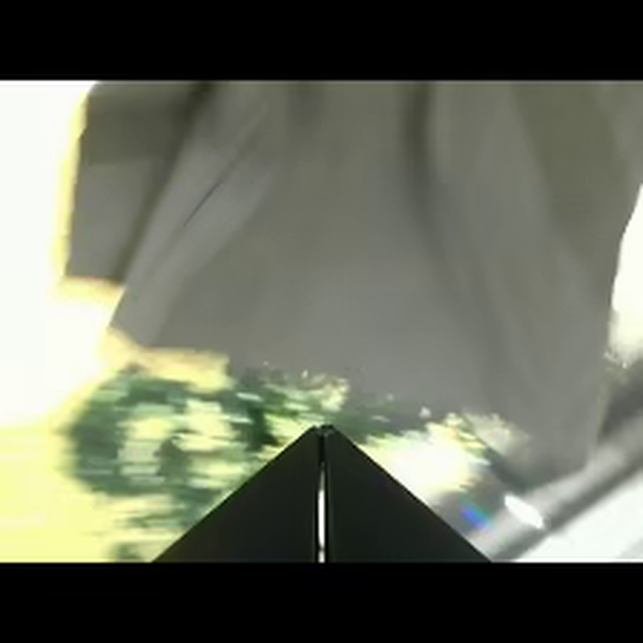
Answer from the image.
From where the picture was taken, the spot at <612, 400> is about 404 millimetres away.
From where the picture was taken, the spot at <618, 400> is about 405 millimetres away.
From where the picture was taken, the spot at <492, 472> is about 407 millimetres away.
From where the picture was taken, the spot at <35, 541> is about 404 millimetres away.
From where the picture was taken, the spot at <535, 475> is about 408 millimetres away.
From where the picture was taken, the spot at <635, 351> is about 401 millimetres away.
